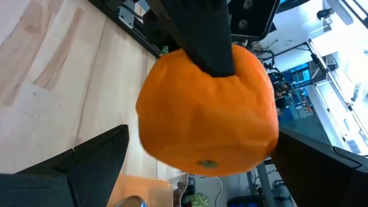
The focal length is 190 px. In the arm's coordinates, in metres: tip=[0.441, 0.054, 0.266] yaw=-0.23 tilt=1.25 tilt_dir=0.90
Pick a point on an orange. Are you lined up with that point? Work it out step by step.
Orange: pixel (207, 109)
Where the gripper would land if lowered straight down: (23, 197)
Error right in the picture ≈ -0.033 m (measured in the arm's xy plane; from this camera angle, the point appears right of the landing spot)
Error up in the picture ≈ -0.012 m (measured in the arm's xy plane; from this camera angle, the point appears above the landing spot)
Picture right, in the arm's axes = (cos(yaw), sin(yaw)) = (cos(-0.23), sin(-0.23)) = (0.974, -0.228)
Picture up, in the arm's axes = (-sin(yaw), cos(yaw)) = (0.228, 0.974)
Move = error right × picture right + error up × picture up = -0.033 × (0.974, -0.228) + (-0.012) × (0.228, 0.974) = (-0.035, -0.004) m
Target = tip + move = (0.441, 0.054) + (-0.035, -0.004) = (0.406, 0.050) m
Length of the move = √((-0.035)² + (-0.004)²) = 0.035 m
Lined up (within 0.02 m)? 0.035 ≥ 0.02, so no
